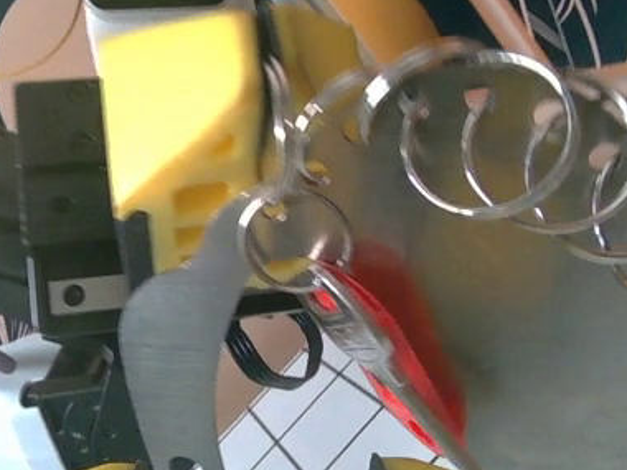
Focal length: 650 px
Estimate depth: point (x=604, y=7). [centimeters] 53.4 cm.
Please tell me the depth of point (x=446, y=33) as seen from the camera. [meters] 0.701 m.
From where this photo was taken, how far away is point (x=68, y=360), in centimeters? 26.9 cm.
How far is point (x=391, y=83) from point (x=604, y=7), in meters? 0.495 m.
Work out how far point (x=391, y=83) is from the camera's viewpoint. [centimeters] 11.3 cm.
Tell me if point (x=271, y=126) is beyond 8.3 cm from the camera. Yep.
